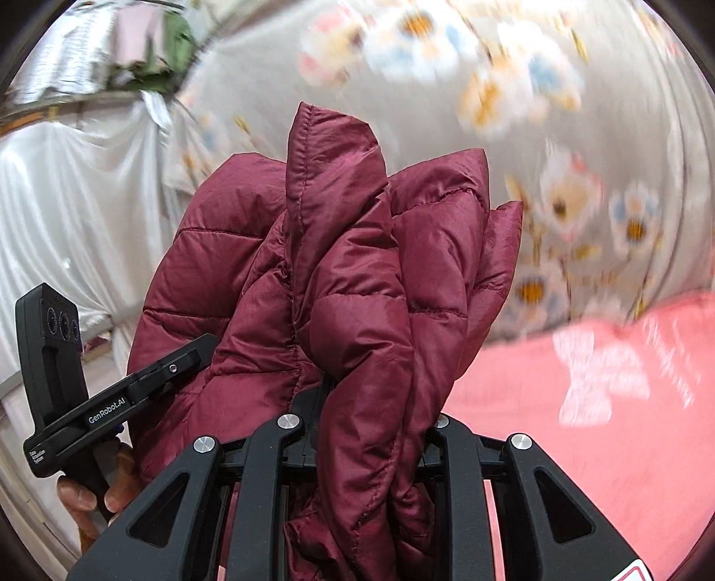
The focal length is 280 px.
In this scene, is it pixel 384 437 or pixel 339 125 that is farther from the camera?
pixel 339 125

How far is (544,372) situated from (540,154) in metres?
0.431

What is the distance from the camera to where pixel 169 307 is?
6.53 inches

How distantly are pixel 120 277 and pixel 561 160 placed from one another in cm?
107.8

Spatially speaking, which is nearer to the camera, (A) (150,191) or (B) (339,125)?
(B) (339,125)

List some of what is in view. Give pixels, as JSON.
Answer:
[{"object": "pink bedspread", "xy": [603, 402]}]

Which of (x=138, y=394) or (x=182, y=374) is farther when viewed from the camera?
(x=182, y=374)

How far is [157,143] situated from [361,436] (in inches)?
42.39

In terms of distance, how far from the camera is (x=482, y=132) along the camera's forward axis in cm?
38.7

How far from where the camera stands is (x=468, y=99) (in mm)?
362

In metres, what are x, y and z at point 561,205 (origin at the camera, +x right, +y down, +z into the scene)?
(0.380, -0.178, 0.398)

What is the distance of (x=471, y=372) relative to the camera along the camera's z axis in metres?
0.573

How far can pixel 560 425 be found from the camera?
13.71 inches

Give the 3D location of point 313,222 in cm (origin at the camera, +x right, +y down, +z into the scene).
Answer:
(-1.6, -2.8, 9.6)

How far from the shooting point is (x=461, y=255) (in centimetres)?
9.2

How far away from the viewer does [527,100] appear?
12.67 inches

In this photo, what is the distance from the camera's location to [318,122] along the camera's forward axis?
97mm

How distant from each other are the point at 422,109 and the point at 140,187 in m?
0.833
